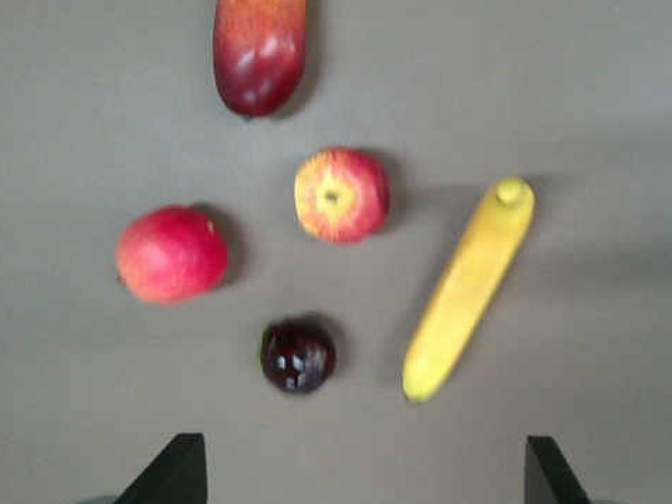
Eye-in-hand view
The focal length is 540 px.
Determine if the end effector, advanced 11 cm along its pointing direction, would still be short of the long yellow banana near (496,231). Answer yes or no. yes
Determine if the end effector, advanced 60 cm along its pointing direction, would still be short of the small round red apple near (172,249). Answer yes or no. no
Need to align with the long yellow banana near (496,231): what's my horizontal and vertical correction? right: 7.7 cm, up: 6.3 cm
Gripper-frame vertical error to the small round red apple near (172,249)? up: 4.9 cm
